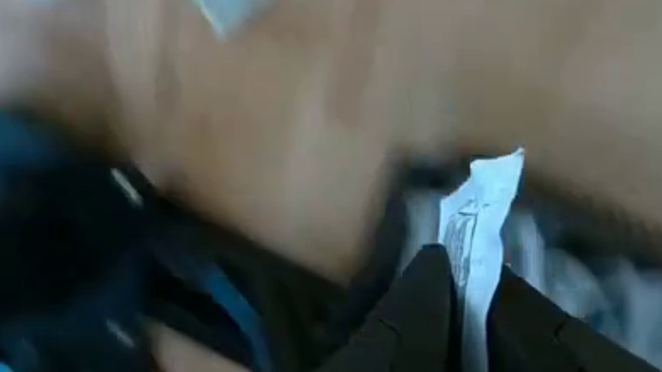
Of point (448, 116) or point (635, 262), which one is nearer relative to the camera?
point (635, 262)

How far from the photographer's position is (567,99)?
0.195 metres

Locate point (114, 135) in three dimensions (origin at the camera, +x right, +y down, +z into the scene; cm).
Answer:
(-11.3, -2.7, 30.7)

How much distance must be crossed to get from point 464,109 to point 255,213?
0.124 m

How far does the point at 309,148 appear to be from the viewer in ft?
0.841

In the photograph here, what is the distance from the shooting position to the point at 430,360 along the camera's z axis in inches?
2.43

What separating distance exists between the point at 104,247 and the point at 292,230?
0.104m

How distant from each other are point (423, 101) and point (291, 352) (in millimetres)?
122

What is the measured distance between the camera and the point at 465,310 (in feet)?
0.271

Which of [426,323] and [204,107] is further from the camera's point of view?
[204,107]

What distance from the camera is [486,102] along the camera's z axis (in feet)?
0.688

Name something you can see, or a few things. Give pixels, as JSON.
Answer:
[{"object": "white packet", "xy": [474, 216]}]

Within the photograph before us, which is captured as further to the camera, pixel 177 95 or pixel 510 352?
pixel 177 95

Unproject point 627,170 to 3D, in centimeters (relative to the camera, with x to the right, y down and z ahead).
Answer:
(11.3, -0.6, 19.6)

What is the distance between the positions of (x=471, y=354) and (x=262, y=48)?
0.627ft

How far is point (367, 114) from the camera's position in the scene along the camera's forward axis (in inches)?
9.27

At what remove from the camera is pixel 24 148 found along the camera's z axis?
31.4 centimetres

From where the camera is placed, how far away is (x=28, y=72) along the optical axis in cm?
31.5
